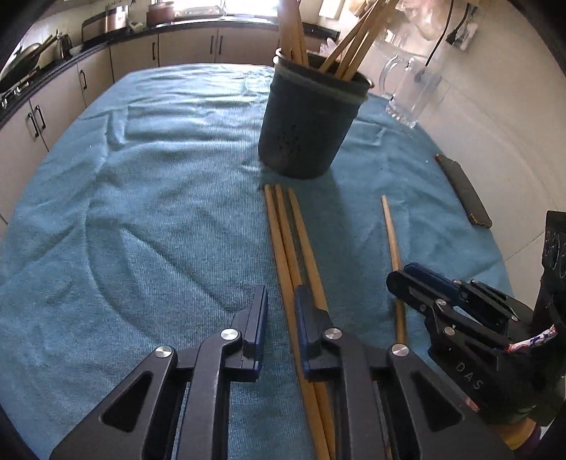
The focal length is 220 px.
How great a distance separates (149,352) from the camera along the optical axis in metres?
0.10

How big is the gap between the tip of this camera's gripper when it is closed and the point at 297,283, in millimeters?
14

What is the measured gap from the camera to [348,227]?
0.587ft

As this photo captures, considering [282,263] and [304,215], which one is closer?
[282,263]

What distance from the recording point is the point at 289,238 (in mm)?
156

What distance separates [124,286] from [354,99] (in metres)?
0.20

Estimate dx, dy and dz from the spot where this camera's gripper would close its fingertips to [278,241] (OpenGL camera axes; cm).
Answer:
(-0.2, 3.1, -2.2)

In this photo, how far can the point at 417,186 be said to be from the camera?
0.804ft

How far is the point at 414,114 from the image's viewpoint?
1.176ft

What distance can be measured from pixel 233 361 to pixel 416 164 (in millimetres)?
349

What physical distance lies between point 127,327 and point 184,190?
0.11 m

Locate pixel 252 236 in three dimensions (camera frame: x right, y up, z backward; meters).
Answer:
(-0.021, 0.000, -0.155)

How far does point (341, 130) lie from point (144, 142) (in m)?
0.20

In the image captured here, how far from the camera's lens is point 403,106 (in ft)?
1.17

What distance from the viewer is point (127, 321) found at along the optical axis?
0.10 metres

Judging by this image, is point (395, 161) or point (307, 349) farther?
point (395, 161)

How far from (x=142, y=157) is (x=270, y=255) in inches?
6.24

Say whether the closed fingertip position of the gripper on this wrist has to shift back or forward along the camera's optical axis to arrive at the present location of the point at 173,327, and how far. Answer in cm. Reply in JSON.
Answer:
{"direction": "back", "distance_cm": 2.1}

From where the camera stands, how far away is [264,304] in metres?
0.10

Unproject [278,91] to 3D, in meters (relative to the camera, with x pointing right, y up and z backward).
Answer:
(-0.002, 0.107, -0.136)

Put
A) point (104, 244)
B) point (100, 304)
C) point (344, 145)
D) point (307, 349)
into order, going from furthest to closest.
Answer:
point (344, 145) > point (104, 244) > point (100, 304) > point (307, 349)

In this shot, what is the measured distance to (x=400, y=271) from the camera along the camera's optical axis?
14.0 cm

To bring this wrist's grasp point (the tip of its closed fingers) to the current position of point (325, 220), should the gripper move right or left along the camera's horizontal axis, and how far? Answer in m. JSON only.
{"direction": "right", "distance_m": 0.037}

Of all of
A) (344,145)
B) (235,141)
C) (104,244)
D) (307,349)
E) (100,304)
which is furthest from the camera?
(344,145)

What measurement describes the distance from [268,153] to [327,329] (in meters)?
0.15

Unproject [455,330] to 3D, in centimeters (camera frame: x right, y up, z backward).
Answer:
(9.2, -5.0, -8.0)

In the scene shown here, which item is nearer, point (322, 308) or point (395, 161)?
point (322, 308)
